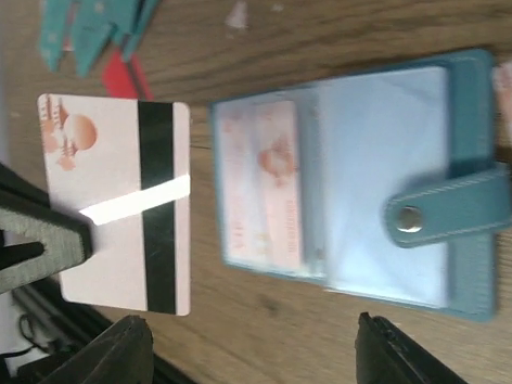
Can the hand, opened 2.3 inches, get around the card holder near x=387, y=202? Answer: No.
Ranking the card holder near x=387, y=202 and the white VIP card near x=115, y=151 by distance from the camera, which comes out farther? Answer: The card holder.
